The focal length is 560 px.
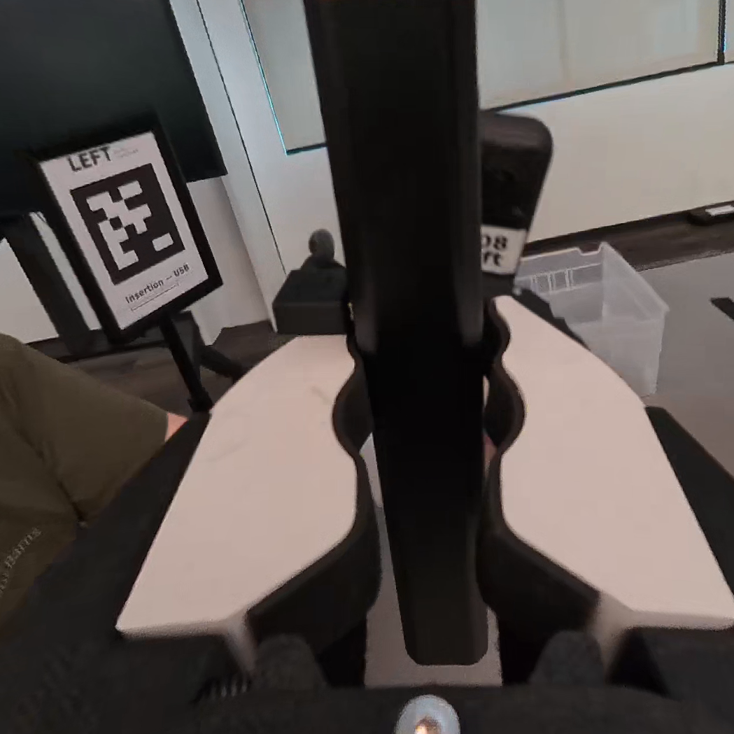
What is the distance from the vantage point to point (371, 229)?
94 mm

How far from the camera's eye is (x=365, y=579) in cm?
7.8

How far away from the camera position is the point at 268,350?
8.883ft

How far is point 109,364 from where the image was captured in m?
3.00

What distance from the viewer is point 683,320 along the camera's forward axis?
0.66 m

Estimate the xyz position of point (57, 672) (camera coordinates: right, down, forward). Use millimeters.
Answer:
(-31, 31, 65)

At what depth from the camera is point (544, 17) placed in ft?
8.40

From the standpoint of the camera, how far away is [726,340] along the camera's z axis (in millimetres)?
603

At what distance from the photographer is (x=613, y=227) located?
2975mm

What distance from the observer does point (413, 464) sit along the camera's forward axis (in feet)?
0.40
